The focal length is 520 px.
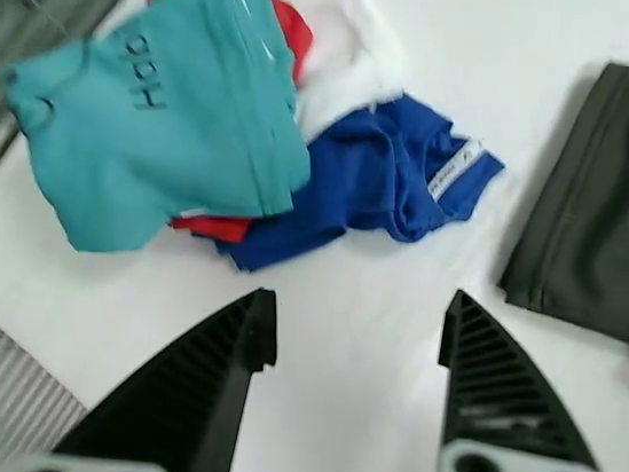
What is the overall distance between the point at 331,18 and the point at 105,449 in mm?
368

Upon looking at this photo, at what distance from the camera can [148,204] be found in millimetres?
310

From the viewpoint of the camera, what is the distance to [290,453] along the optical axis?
1.009 ft

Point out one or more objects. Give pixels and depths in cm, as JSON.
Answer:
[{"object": "white shirt", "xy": [353, 54], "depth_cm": 35.3}, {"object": "red shirt", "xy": [289, 28], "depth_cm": 35.7}, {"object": "blue shirt", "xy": [368, 186], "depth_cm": 31.7}, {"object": "teal shirt", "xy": [162, 105], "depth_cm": 30.3}]

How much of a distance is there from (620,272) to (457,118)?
13.5 centimetres

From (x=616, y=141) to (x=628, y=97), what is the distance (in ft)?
0.092

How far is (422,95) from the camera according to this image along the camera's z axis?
14.12 inches

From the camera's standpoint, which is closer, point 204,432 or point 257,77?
point 204,432

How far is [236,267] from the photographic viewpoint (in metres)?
0.357

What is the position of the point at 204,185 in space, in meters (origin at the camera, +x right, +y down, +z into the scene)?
(-0.066, -0.031, 0.307)

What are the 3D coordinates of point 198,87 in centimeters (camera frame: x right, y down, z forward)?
(-6.9, -8.8, 30.4)

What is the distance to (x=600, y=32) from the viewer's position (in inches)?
13.29

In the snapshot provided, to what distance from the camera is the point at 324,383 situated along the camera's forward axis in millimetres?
315

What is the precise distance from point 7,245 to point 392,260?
315 millimetres

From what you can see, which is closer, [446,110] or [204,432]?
[204,432]

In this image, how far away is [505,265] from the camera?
0.309 m

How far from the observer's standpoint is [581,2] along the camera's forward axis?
0.348 meters

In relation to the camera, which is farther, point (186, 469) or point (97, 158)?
point (97, 158)
